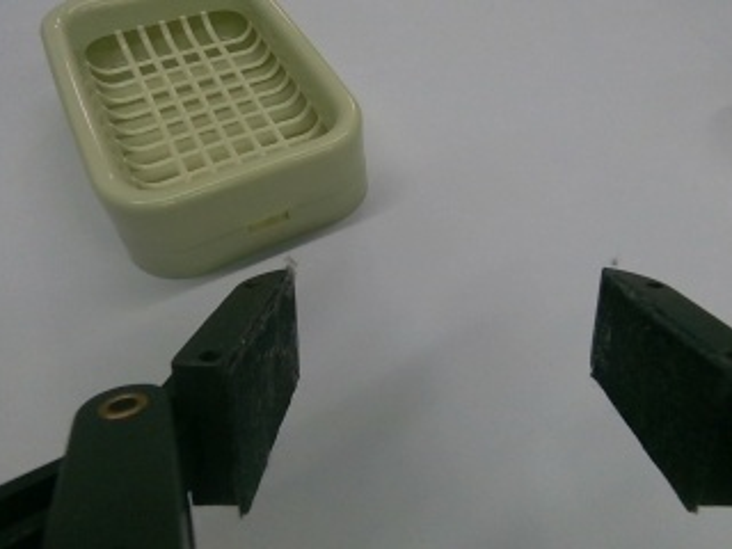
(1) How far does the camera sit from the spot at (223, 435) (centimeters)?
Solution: 7.0 cm
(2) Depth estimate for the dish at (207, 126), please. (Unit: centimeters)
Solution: 18.1 cm
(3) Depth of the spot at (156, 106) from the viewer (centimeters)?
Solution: 18.7 cm
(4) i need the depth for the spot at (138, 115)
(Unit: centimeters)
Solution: 18.5 cm
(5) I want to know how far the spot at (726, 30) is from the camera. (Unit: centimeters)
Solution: 25.6 cm
